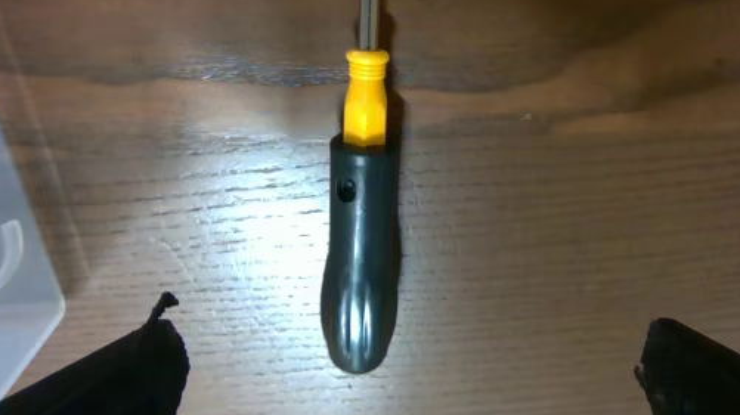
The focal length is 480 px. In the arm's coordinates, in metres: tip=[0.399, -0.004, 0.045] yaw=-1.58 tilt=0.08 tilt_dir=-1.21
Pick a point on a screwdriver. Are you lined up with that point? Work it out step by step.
Screwdriver: pixel (362, 268)
Where the gripper would land: (398, 247)
Error right in the picture ≈ -0.010 m
Error up in the picture ≈ -0.004 m
Picture right, in the arm's axes = (cos(yaw), sin(yaw)) = (cos(-1.58), sin(-1.58)) = (-0.009, -1.000)
Picture up, in the arm's axes = (-sin(yaw), cos(yaw)) = (1.000, -0.009)
Move = error right · picture right + error up · picture up = -0.010 · (-0.009, -1.000) + (-0.004) · (1.000, -0.009) = (-0.004, 0.010) m
New position = tip + move = (0.399, -0.004) + (-0.004, 0.010) = (0.395, 0.006) m
Distance to move = √((-0.004)² + 0.010²) = 0.011 m
Lined up (within 0.02 m)? 0.011 < 0.02, so yes
